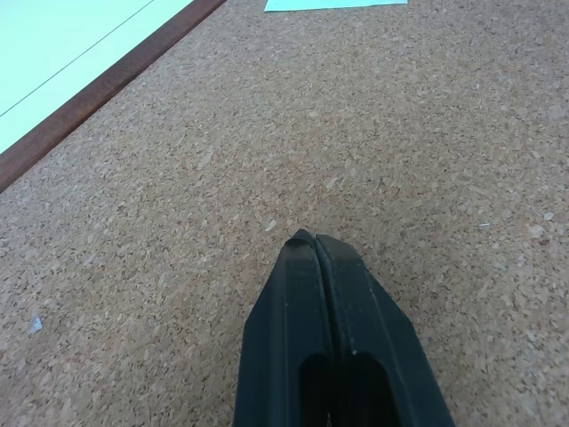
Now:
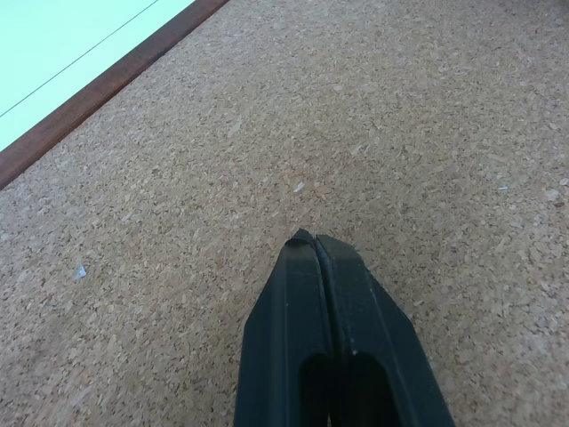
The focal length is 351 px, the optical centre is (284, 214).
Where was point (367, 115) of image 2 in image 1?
[343, 143]
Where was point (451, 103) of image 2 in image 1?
[430, 130]
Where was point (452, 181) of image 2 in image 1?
[431, 216]
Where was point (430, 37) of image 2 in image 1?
[409, 58]
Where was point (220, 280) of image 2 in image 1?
[185, 332]
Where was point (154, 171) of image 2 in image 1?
[119, 208]
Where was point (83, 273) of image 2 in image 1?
[40, 325]
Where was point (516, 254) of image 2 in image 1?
[500, 300]
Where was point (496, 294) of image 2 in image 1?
[479, 346]
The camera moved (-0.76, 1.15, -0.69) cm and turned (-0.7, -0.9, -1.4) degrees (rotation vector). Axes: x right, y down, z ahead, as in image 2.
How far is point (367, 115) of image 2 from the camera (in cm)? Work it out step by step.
Same point in image 1: (343, 143)
Lens distortion: small
With the camera's turn undone = (343, 143) rotated by (0.7, 0.9, 1.4) degrees = (351, 140)
Disparity in y = 140 − 115 = 25 px
Pixels from centre = 140 − 214 = -74 px
Depth = (focal length × move down − pixels from centre × move ahead) / disparity = (351 × 1.15 − (-74) × (-0.69)) / 25 = (403.65 − 51.06) / 25 = 352.59 / 25 = 14.1 cm
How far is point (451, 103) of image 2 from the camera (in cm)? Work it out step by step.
Same point in image 1: (430, 130)
Lens distortion: small
With the camera's turn undone = (430, 130) rotated by (0.7, 0.9, 1.4) degrees = (439, 129)
Disparity in y = 129 − 103 = 26 px
Pixels from centre = 129 − 214 = -85 px
Depth = (focal length × move down − pixels from centre × move ahead) / disparity = (351 × 1.15 − (-85) × (-0.69)) / 26 = (403.65 − 58.65) / 26 = 345 / 26 = 13.3 cm
